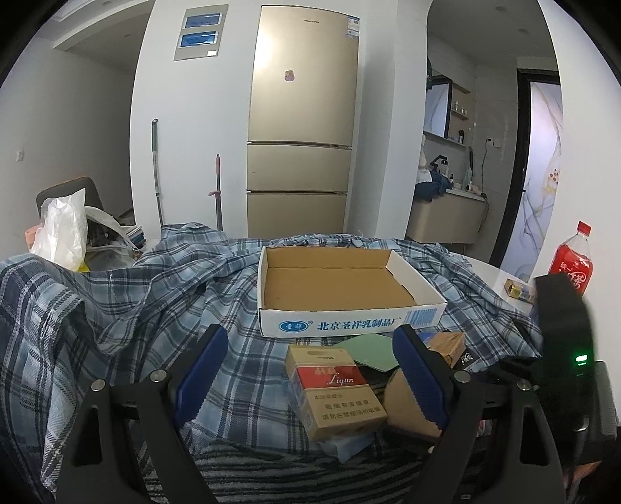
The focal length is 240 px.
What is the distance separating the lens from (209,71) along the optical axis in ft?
3.656

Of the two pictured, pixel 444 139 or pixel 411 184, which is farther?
pixel 444 139

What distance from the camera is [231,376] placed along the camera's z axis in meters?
0.209

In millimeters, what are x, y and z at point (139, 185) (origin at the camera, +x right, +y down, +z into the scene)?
(-1248, -557, 1354)

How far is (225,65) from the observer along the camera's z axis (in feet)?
3.668

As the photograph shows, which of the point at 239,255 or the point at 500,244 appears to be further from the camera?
the point at 500,244

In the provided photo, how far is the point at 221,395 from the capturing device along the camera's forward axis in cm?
18.3

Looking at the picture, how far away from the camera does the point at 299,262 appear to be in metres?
0.422

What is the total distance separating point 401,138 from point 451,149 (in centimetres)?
94.5

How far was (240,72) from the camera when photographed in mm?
1170

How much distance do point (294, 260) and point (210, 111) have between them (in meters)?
1.459

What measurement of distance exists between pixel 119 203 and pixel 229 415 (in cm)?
379.4

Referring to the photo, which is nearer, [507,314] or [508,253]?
[507,314]

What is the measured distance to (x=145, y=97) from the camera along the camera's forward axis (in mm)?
1068

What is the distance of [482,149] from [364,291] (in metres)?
2.235

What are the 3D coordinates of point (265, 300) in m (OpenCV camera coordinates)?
(-0.063, 0.054, 0.325)

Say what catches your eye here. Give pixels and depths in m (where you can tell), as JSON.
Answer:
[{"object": "plaid blue cloth", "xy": [117, 310], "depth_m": 0.219}, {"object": "open white cardboard box", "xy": [341, 314], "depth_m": 0.260}, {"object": "white plastic bag", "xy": [62, 229]}, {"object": "red soda bottle", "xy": [572, 259]}, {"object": "fridge", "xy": [302, 116], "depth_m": 0.993}]

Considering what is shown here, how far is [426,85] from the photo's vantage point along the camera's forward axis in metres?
1.067
